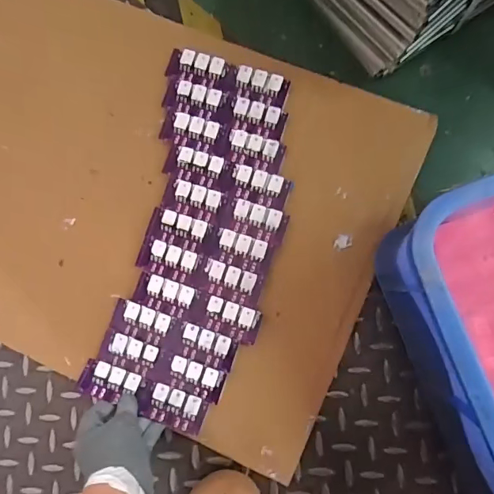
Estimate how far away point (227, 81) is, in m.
0.553
